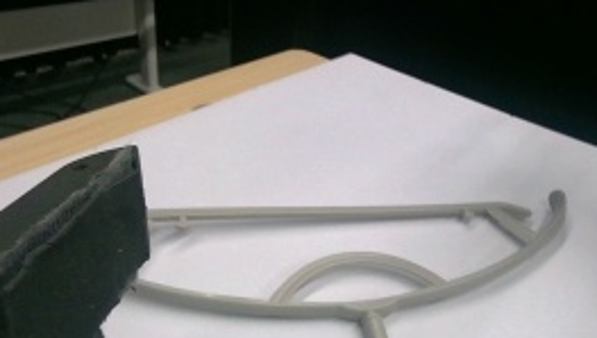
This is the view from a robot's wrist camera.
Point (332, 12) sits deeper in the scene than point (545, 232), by 102.7 cm.
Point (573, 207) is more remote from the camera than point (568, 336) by 11.8 cm.
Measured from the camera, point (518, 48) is 103.4 cm away.
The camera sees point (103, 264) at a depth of 8.0 cm.
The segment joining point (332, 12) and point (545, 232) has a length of 115.6 cm.
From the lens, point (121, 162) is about 8.5 cm away.
